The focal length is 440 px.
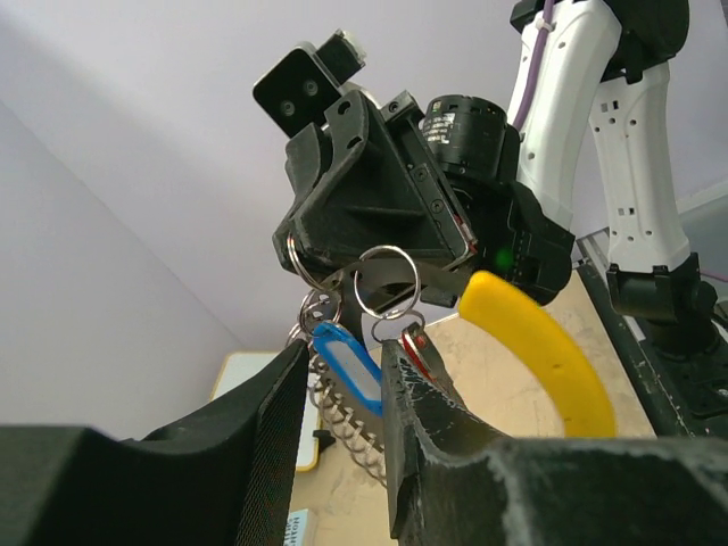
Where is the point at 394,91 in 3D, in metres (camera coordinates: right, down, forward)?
(0.038, -0.288, 0.686)

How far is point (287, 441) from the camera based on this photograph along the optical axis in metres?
0.105

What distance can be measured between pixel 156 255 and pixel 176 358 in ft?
0.738

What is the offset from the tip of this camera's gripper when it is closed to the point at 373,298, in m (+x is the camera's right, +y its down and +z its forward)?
(0.010, -0.016, 0.023)

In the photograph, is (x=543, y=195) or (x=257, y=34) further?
(x=257, y=34)

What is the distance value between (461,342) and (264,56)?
56.8 centimetres

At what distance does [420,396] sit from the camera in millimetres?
96

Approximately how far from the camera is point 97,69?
0.723 m

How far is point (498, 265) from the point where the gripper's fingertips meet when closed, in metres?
0.186

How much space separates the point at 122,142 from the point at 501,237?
0.754 m

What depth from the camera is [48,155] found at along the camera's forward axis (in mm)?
801

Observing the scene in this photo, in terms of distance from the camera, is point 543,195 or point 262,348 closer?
point 543,195

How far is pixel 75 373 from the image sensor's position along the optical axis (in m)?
0.687

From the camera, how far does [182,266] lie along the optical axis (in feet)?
3.051

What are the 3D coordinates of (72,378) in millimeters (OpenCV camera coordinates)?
(-463, 158, 680)

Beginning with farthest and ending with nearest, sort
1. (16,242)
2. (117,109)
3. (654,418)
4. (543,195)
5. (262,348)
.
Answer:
(262,348) → (117,109) → (16,242) → (654,418) → (543,195)

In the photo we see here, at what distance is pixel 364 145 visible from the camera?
0.635 feet

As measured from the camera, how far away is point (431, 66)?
660mm

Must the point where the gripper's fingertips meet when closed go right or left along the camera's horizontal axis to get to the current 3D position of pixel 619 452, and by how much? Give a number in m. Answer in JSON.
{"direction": "right", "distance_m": 0.027}

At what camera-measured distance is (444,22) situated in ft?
2.052

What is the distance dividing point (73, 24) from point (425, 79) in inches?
22.05

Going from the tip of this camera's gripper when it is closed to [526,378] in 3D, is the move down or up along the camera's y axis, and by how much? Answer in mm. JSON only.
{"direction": "down", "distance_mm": 122}

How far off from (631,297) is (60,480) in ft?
1.764

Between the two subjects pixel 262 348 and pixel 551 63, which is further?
pixel 262 348

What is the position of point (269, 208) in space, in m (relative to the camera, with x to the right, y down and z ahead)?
(-0.188, -0.127, 0.828)

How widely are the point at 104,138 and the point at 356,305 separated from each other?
2.724 feet

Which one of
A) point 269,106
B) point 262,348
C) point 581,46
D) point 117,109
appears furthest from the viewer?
point 262,348
